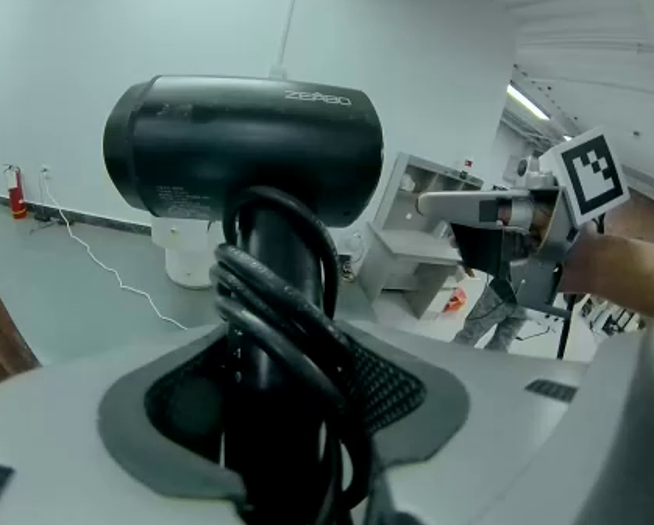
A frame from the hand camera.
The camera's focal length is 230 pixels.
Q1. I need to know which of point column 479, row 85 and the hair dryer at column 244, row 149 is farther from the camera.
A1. point column 479, row 85

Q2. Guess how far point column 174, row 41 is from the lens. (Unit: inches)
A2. 32.1

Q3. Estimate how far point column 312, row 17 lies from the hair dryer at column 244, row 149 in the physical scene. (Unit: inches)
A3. 64.9

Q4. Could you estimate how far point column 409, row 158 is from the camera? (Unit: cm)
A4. 156.3

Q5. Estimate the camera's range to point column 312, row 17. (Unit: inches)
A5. 37.7

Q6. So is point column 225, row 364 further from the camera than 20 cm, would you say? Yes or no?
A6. No

